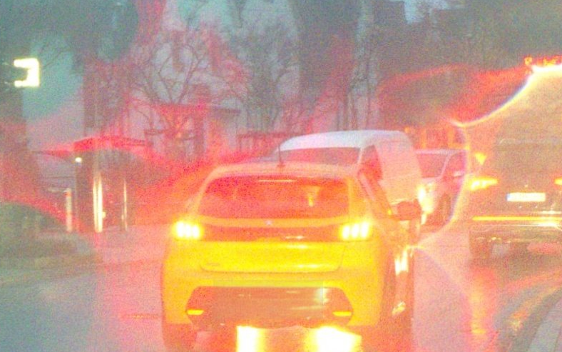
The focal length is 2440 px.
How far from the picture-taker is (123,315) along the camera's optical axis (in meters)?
17.4

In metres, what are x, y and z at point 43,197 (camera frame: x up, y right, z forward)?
(-0.34, -3.75, 38.54)

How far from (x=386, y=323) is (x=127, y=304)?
1.86m

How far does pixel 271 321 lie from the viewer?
686 inches

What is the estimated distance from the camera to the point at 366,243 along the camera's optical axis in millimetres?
17536

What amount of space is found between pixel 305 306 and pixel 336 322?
0.25 meters

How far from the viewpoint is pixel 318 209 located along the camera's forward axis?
57.3ft

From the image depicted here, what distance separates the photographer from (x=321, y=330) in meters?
17.4

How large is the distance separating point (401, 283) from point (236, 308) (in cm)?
119

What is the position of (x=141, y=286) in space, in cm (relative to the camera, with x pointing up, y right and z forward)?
(-78, -99, 1740)

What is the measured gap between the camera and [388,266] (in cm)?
1754

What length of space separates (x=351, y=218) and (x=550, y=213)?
51.4 feet

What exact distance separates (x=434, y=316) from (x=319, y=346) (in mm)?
846

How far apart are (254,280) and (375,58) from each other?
99.0 ft

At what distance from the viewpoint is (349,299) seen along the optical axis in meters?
17.5

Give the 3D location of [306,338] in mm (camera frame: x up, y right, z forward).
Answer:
(-1144, 178, 17372)

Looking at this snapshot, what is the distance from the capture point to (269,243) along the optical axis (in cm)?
1750

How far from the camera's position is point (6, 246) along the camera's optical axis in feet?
113
